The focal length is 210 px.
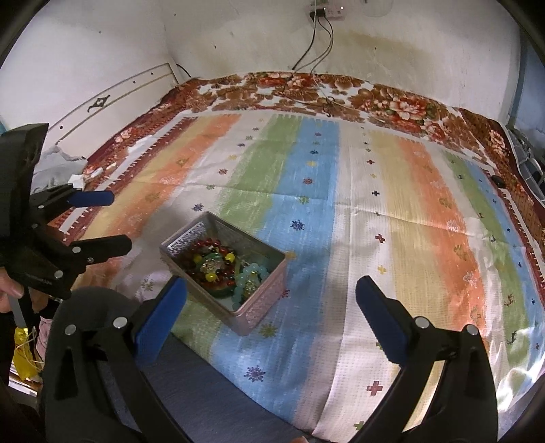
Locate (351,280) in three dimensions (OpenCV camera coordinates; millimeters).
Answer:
(111, 84, 271)

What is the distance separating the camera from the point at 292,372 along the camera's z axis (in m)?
0.192

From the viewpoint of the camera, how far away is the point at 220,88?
35.12 inches

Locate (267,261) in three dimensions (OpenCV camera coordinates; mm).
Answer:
(-6, 52, 261)

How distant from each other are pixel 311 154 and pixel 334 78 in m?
0.665

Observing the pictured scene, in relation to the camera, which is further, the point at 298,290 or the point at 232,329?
the point at 298,290

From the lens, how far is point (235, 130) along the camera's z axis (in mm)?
605

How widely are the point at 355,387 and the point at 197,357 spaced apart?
193 millimetres

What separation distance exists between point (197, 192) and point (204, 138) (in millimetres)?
263

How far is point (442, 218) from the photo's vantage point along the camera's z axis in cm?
33.4

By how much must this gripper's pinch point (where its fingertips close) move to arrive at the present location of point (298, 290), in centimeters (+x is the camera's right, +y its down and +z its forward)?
(3.3, 5.7, 13.8)

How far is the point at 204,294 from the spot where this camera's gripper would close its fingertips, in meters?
0.105

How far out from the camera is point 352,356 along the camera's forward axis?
196 millimetres

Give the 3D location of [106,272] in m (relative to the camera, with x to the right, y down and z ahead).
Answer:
(-0.300, 0.094, 0.283)

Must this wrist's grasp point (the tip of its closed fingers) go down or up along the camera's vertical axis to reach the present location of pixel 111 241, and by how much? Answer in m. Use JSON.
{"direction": "up", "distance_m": 0.020}

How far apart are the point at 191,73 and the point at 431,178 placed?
1418mm

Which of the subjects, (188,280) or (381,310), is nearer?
(381,310)

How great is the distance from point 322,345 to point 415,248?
229mm

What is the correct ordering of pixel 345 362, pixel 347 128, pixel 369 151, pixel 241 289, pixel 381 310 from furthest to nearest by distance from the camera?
pixel 347 128 → pixel 369 151 → pixel 241 289 → pixel 345 362 → pixel 381 310

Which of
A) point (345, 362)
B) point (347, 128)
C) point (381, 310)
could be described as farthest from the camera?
point (347, 128)

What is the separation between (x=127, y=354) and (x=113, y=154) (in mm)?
819

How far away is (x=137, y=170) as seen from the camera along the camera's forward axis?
0.507m

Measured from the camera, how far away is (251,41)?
81.8 centimetres

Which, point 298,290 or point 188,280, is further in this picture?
point 298,290

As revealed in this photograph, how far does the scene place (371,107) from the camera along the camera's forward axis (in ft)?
2.350

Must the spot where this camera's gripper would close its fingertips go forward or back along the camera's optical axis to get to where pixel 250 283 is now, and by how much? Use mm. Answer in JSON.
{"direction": "forward", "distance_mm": 139}

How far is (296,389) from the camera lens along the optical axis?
0.180 m
